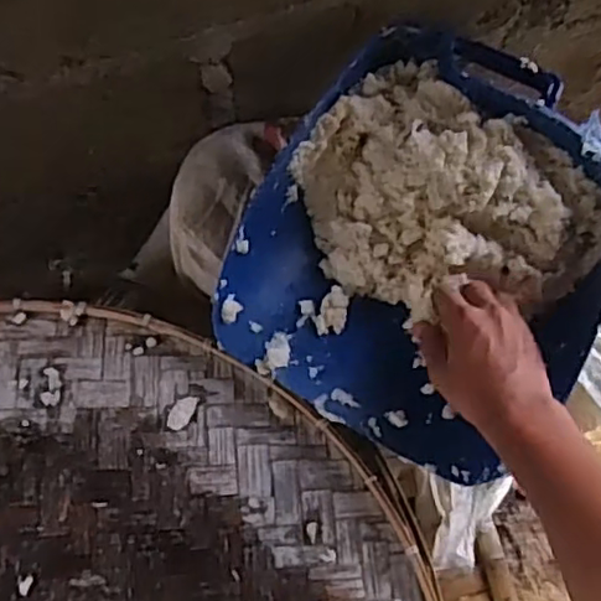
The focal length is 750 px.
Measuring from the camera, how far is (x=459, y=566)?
2.658ft

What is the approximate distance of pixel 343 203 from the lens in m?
0.69

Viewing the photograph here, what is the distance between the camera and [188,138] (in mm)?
761

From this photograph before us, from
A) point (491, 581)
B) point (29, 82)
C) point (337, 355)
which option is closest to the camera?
point (29, 82)

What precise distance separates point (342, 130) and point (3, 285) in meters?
0.46

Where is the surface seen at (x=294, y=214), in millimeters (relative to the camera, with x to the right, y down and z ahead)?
(-6, -80, 703)

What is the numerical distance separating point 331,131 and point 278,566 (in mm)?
383

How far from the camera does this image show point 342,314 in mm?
680

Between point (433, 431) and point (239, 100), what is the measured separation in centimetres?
36.5

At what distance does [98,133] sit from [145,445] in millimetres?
293

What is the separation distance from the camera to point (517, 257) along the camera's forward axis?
67.2 centimetres

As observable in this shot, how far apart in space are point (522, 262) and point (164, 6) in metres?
0.37

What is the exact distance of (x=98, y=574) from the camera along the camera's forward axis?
62.2 centimetres

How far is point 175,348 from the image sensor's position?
69.5 centimetres

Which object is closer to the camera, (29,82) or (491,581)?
(29,82)

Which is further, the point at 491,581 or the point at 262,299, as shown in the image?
the point at 491,581

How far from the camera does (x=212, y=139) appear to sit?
746 millimetres

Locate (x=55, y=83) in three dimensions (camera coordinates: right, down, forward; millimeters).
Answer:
(-201, -177, 614)

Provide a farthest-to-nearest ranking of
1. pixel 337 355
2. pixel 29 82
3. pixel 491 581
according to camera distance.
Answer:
pixel 491 581 > pixel 337 355 > pixel 29 82

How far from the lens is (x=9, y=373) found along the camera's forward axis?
0.68 meters

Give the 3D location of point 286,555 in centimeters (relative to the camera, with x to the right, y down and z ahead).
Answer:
(-1.1, 21.7, 63.2)

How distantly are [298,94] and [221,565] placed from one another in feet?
1.45

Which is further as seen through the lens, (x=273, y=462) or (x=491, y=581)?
(x=491, y=581)
